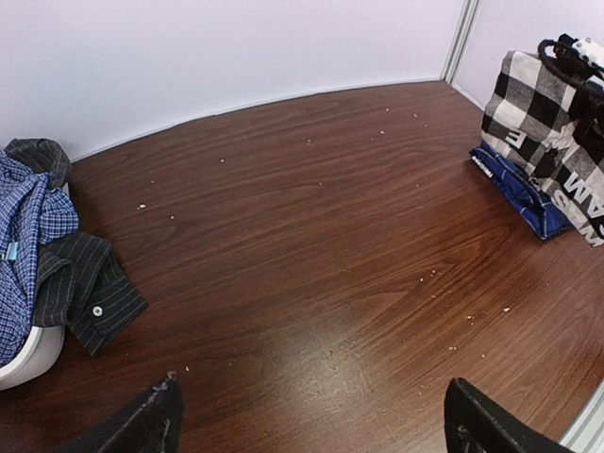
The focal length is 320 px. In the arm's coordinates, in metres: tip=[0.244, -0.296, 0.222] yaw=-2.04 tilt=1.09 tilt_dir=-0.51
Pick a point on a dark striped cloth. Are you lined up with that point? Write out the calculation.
Dark striped cloth: at (84, 282)
Going straight down, the gripper lands at: (292, 430)
Error right in the image ≈ -0.229 m
Error up in the image ≈ 0.113 m
Image right, in the arm's axes = (cos(yaw), sin(yaw)) = (cos(-2.04), sin(-2.04)) = (-0.452, -0.892)
Image up, in the arm's axes = (-sin(yaw), cos(yaw)) = (0.892, -0.452)
Move = error right × image right + error up × image up = -0.229 × (-0.452, -0.892) + 0.113 × (0.892, -0.452) = (0.204, 0.153) m
Target = tip + move = (0.244, -0.296) + (0.204, 0.153) = (0.448, -0.143) m
Length of the move = √(0.204² + 0.153²) = 0.255 m
Lined up (within 0.02 m)? 0.255 ≥ 0.02, so no
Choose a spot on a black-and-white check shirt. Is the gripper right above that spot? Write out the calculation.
Black-and-white check shirt: at (531, 104)
Going straight down, the gripper lands at: (292, 430)
Error right in the image ≈ 0.273 m
Error up in the image ≈ 0.302 m
Image right, in the arm's axes = (cos(yaw), sin(yaw)) = (cos(-2.04), sin(-2.04)) = (-0.452, -0.892)
Image up, in the arm's axes = (-sin(yaw), cos(yaw)) = (0.892, -0.452)
Move = error right × image right + error up × image up = 0.273 × (-0.452, -0.892) + 0.302 × (0.892, -0.452) = (0.146, -0.380) m
Target = tip + move = (0.244, -0.296) + (0.146, -0.380) = (0.390, -0.676) m
Length of the move = √(0.146² + (-0.380)²) = 0.407 m
Lined up (within 0.02 m)? 0.407 ≥ 0.02, so no
